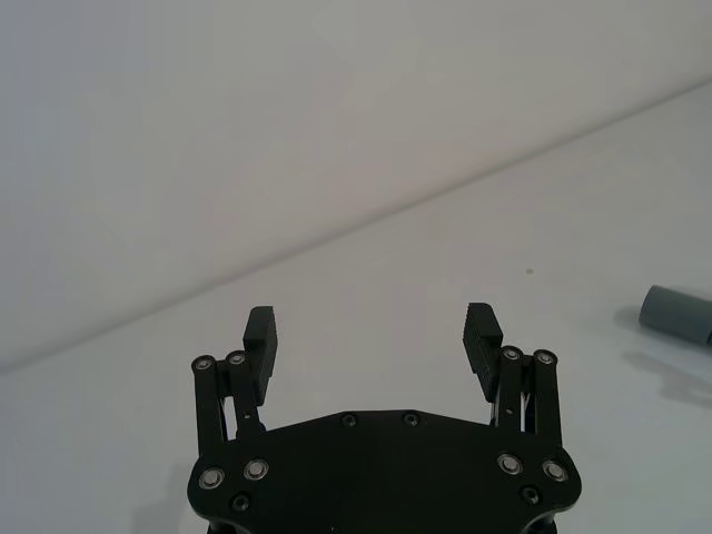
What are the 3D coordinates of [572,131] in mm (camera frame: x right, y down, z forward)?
(273, -171, 545)

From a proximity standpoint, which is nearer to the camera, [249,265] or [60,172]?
[60,172]

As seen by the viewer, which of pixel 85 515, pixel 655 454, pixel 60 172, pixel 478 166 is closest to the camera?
pixel 655 454

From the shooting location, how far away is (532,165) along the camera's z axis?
0.513 m

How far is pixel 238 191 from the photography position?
398 mm

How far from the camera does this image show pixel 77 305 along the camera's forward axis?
1.294 feet

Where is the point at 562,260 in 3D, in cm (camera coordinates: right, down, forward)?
(17.5, -0.6, 36.8)

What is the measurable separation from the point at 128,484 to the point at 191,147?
0.253m

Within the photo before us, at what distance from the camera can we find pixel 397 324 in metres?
0.354

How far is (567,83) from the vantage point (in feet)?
1.665

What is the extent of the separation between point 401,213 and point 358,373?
0.210 metres

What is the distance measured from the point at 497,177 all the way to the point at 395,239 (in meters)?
0.159

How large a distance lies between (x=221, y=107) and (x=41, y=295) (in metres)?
0.227

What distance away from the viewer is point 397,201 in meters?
0.488

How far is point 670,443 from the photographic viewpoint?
23.4 centimetres

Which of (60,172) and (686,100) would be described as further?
(686,100)

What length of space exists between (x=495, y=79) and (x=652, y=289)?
29.3 centimetres

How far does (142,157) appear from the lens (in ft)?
1.138

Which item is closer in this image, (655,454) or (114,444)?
(655,454)

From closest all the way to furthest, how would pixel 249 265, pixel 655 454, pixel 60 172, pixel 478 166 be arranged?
pixel 655 454
pixel 60 172
pixel 249 265
pixel 478 166

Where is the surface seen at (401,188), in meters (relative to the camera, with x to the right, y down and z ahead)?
(0.051, -0.088, 0.482)

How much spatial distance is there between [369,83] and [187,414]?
0.322 metres

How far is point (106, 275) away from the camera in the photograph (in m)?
0.390
